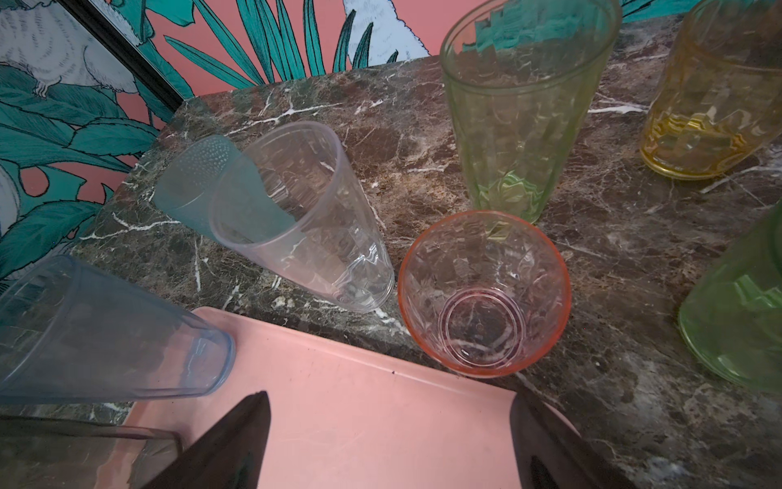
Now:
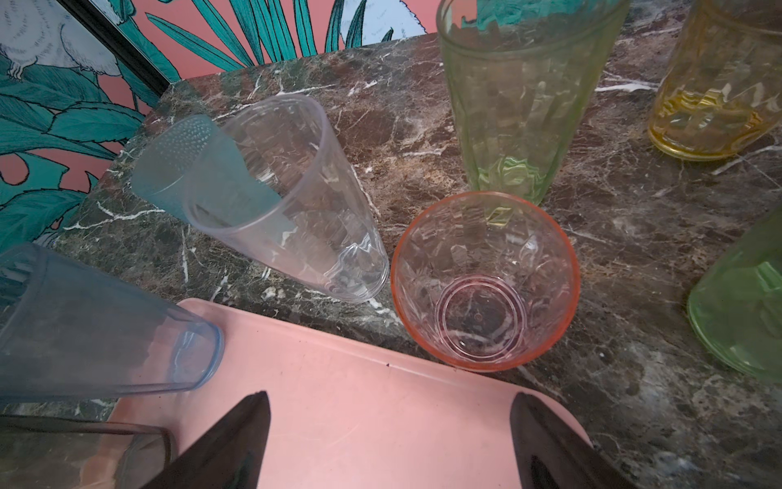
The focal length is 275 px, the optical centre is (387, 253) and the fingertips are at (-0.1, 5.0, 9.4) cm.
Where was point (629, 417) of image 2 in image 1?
[623, 424]
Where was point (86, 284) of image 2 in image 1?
[111, 293]
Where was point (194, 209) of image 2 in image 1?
[220, 227]
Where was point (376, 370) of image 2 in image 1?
[382, 378]
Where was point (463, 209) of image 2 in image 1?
[464, 224]
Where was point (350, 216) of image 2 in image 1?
[358, 230]
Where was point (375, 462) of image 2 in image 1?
[381, 466]
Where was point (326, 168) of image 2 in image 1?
[340, 189]
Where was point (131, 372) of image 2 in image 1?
[148, 376]
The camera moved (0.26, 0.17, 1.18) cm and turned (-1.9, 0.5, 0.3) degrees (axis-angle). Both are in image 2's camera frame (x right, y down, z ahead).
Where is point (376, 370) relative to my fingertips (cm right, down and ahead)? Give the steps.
In image 1: (382, 378)
Lens distortion: small
Without the rotation = (382, 378) rotated by (1.9, -0.5, -0.3) degrees = (380, 367)
Shift in x = 380 - 376 = 4 px, too small to triangulate
Depth by eye ≈ 21.0 cm
Right of the camera ≈ -0.9 cm
Down from the camera ≈ 8.4 cm
From the fingertips = (right, down, depth) - fingertips = (-0.9, 8.4, 21.0) - (-0.1, 5.0, 9.4) = (-0.8, 3.4, 11.6) cm
If I closed now, would that point be between the fingertips? no
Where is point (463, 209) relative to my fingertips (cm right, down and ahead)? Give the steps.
In image 1: (464, 224)
Lens distortion: small
Without the rotation = (464, 224) rotated by (1.9, -0.5, -0.3) degrees = (462, 214)
Shift in y = 214 - 209 = 5 px, too small to triangulate
Depth by eye ≈ 15.1 cm
Right of the camera ≈ 4.2 cm
Down from the camera ≈ -2.2 cm
From the fingertips = (right, down, depth) - fingertips = (4.2, -2.2, 15.1) - (-0.1, 5.0, 9.4) = (4.3, -7.2, 5.7) cm
If I closed now, would that point be between the fingertips? no
